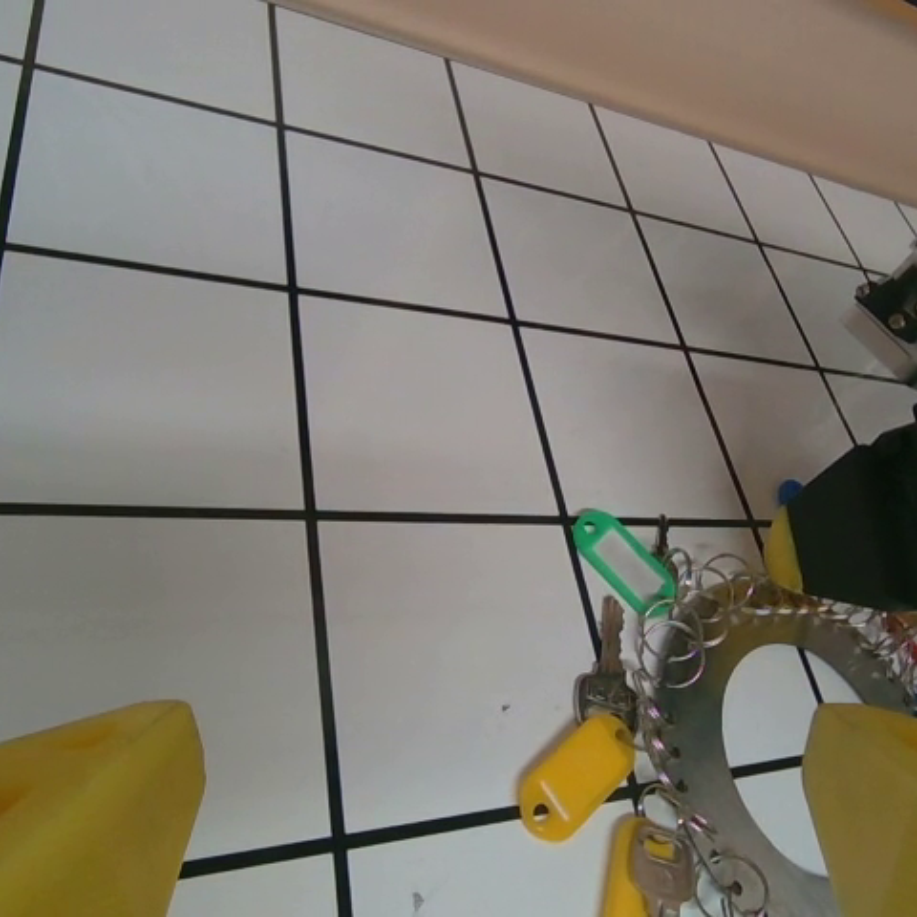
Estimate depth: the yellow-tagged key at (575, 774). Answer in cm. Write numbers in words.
Twenty-four centimetres.
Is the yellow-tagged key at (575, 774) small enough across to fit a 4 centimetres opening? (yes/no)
Yes.
